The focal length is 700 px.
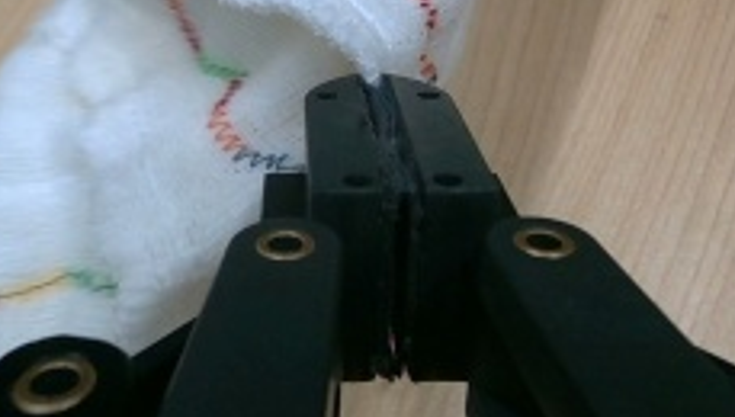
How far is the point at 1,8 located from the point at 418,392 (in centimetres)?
15.1

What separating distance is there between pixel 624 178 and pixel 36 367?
0.13 meters

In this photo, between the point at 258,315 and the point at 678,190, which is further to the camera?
the point at 678,190

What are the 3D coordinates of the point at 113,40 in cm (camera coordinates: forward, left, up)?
(16.1, 6.1, 4.0)

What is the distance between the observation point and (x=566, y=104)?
0.548 ft

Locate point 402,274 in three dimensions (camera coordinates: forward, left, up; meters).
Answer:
(0.087, -0.004, -0.008)

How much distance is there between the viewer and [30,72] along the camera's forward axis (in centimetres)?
16.4

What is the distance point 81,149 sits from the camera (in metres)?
0.15

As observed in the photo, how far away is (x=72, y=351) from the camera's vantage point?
0.209ft

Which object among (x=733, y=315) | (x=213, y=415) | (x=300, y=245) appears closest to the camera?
(x=213, y=415)

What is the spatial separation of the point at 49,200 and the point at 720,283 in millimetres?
143

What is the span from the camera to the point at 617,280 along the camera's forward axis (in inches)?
2.83

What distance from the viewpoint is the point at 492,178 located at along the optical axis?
0.282ft

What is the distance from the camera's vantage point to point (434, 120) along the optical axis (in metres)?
0.10

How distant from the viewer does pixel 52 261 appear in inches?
5.56

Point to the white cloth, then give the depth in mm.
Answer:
(171, 91), 153 mm

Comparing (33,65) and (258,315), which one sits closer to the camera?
(258,315)

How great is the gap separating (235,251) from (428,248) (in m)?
0.02
